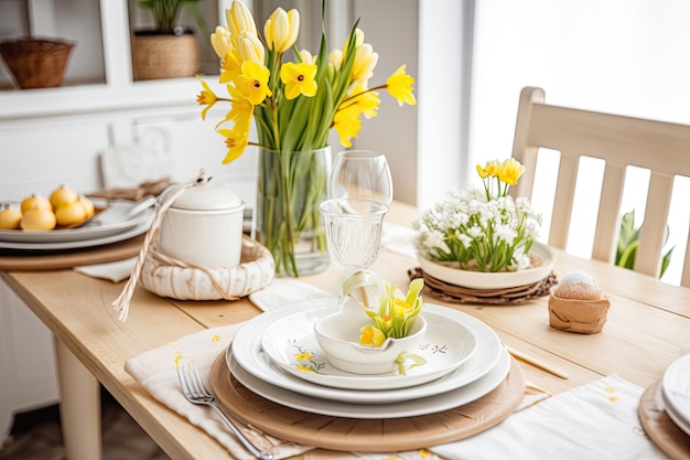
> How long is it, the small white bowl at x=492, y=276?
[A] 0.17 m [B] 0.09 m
[A]
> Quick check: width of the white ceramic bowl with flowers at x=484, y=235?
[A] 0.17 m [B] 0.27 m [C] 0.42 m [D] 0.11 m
[A]
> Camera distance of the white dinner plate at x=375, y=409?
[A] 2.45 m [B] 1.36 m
[B]
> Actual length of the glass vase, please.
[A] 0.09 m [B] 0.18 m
[B]
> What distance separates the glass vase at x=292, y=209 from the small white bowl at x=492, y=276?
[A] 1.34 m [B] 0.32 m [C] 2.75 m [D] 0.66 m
[B]
